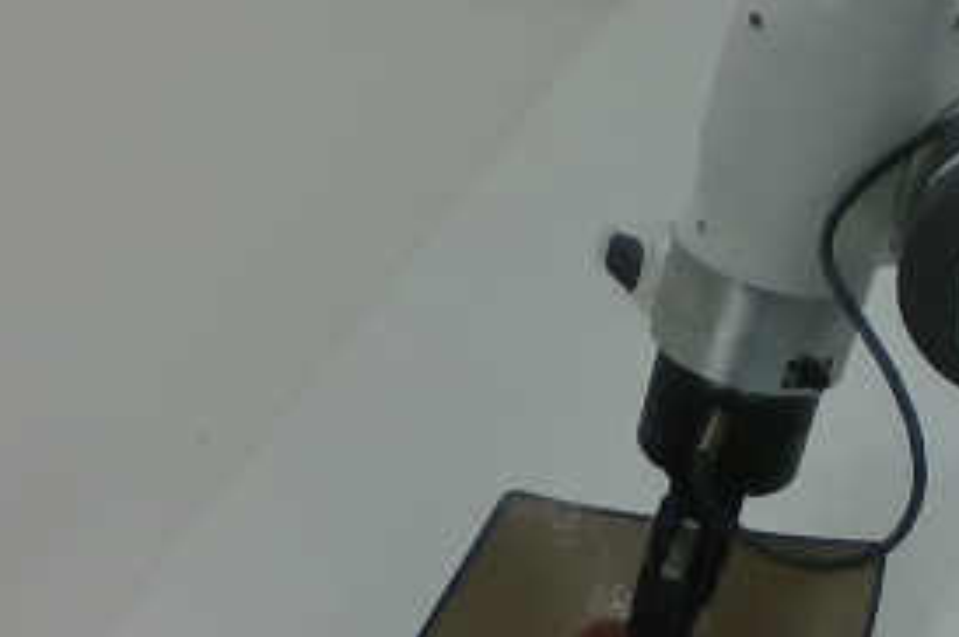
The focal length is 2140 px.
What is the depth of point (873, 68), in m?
0.822
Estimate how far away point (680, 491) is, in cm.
92.4
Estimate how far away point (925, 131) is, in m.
0.856
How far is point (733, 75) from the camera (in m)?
0.846
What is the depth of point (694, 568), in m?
0.945
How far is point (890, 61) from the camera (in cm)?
82.2
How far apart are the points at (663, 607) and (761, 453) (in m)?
0.079
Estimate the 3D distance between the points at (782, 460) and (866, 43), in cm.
19.1
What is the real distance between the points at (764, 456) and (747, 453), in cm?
0.8
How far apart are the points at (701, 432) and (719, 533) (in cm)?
6.0
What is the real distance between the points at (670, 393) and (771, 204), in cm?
10.3
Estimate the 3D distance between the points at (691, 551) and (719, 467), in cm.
4.1
